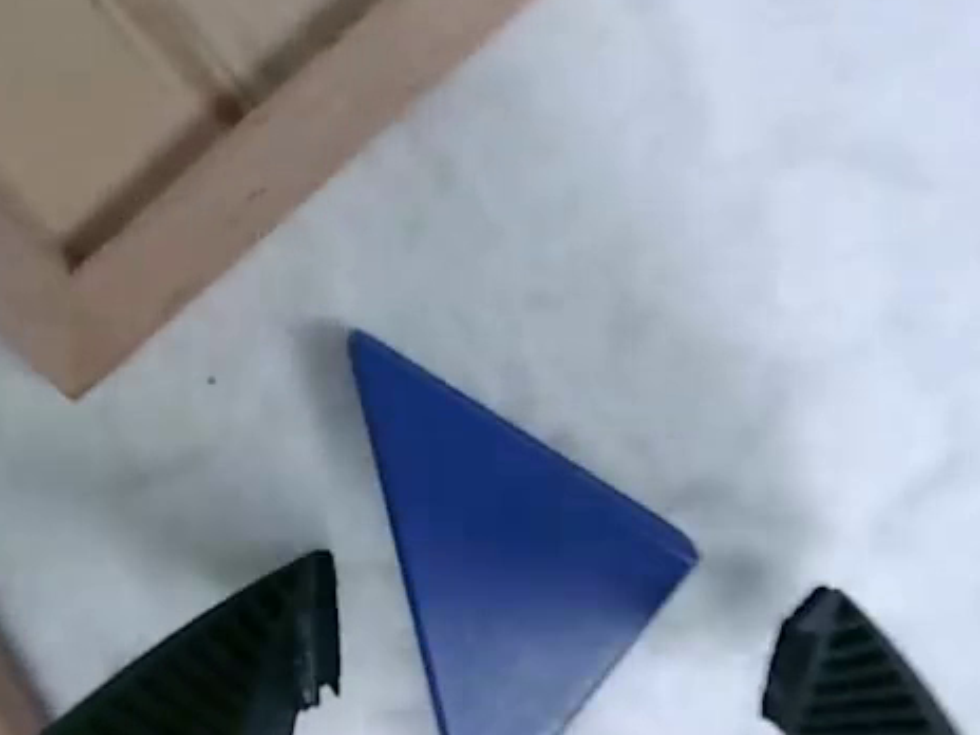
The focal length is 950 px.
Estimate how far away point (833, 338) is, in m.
0.112
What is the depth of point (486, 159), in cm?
10.6
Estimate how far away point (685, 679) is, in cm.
12.5
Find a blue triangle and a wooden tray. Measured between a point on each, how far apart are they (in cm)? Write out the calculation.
Blue triangle: at (537, 571), depth ≈ 11.1 cm
Wooden tray: at (87, 112), depth ≈ 10.3 cm
Offset across the image ≈ 7.1 cm
Depth offset = 11.1 − 10.3 = 0.8 cm
Distance = √(offset across the image² + depth offset²) = √(7.1² + 0.8²) = 7.1 cm
